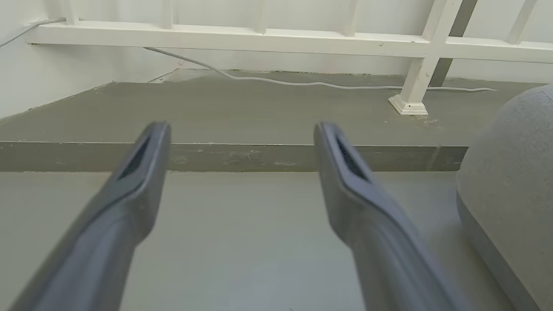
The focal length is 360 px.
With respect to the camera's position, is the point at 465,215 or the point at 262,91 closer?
the point at 465,215

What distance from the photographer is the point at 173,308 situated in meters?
0.540

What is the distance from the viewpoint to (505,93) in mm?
1088

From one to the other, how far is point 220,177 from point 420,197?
41.3 cm

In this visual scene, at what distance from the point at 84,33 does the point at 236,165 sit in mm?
405

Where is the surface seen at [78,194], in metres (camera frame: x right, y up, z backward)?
(-0.378, -0.077, -0.662)

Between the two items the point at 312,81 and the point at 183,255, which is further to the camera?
the point at 312,81

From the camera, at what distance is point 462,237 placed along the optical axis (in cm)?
72.9

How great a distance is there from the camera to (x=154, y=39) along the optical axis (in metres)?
0.680

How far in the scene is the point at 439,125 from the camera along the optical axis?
2.937ft

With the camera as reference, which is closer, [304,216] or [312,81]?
[304,216]

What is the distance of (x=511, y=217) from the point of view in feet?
1.806

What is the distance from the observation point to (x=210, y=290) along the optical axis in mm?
571

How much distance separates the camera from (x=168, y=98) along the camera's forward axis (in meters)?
0.826

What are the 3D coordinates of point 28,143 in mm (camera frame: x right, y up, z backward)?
(-477, 20, -640)

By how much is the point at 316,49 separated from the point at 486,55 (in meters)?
0.401

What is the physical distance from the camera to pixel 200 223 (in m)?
0.662

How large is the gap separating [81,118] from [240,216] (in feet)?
1.289

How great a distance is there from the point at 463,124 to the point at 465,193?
0.318m

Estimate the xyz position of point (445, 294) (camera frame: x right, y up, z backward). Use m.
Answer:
(0.028, -0.023, -0.067)

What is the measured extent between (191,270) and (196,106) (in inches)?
14.86
